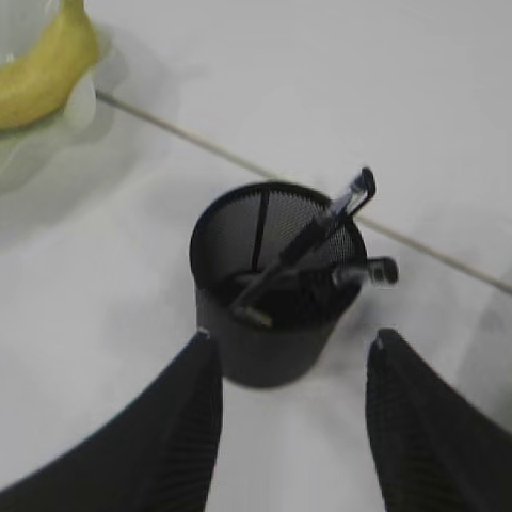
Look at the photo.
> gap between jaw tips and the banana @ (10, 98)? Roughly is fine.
The fingertips are 0.33m from the banana @ (10, 98).
